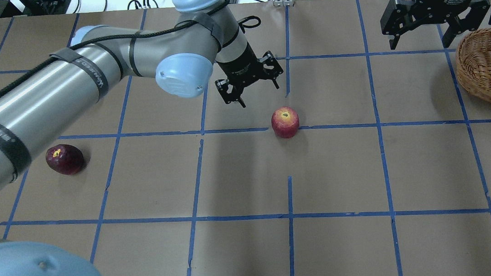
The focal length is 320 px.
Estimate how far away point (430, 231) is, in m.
0.752
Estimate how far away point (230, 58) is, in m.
0.605
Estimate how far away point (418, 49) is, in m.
0.967
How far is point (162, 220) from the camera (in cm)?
79.7
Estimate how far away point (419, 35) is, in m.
0.987
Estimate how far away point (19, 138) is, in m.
0.336
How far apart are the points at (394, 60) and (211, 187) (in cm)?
64.3
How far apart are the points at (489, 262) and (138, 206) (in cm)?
84.7
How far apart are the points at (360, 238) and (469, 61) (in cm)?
60.0
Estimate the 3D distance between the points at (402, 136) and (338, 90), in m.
0.218
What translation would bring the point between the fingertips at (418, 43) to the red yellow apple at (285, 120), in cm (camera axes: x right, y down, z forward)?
-23.3, 12.5, 26.4
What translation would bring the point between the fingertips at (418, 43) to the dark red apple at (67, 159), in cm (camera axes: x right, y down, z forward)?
-78.5, 22.7, 24.2
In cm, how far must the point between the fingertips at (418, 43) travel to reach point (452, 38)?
5.5
